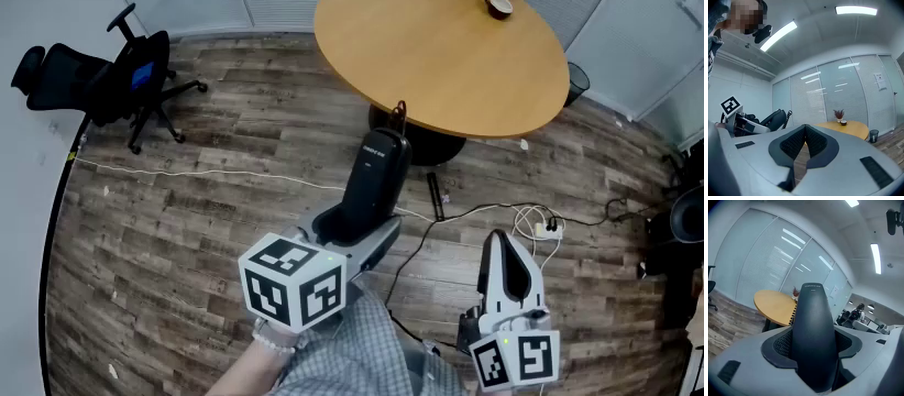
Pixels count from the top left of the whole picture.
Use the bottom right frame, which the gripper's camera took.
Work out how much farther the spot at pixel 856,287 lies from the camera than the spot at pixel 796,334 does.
2.36 metres
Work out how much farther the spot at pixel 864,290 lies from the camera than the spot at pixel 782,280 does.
0.74 metres
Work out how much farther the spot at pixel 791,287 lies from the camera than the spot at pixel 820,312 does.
1.33 metres
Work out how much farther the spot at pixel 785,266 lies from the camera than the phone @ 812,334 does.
1.12 metres
